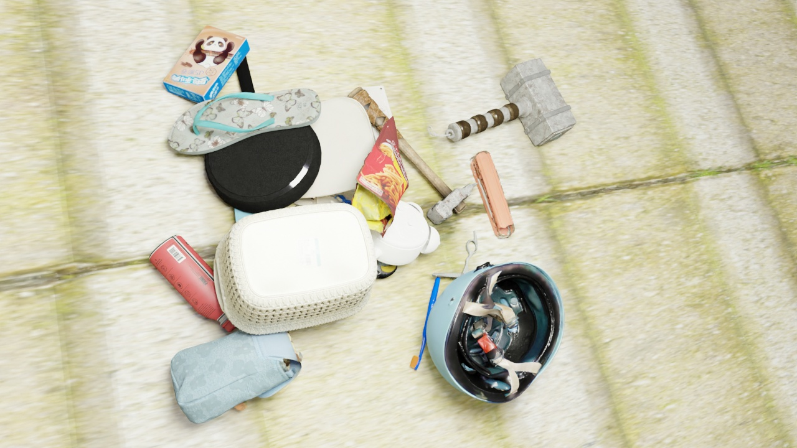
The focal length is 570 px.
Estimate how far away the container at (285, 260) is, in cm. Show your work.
Edges: (213, 270), (376, 270)
Actual size ~ 24.8 cm
Apparent size = 376 - 213 = 163 px
Distance = focal length * actual size / apparent size = 570 * 24.8 / 163 = 86.7 cm
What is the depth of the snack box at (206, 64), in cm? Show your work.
Edges: (231, 33), (182, 97)
Actual size ~ 14.8 cm
Apparent size = sqrt((231 - 182)**2 + (97 - 33)**2) = 81 px
Distance = focal length * actual size / apparent size = 570 * 14.8 / 81 = 104.1 cm
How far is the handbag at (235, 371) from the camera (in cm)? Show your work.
Edges: (174, 392), (293, 346)
Actual size ~ 19.7 cm
Apparent size = sqrt((293 - 174)**2 + (392 - 346)**2) = 128 px
Distance = focal length * actual size / apparent size = 570 * 19.7 / 128 = 87.7 cm
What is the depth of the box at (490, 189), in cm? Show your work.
Edges: (478, 152), (508, 237)
Actual size ~ 18.4 cm
Apparent size = sqrt((508 - 478)**2 + (237 - 152)**2) = 90 px
Distance = focal length * actual size / apparent size = 570 * 18.4 / 90 = 116.5 cm
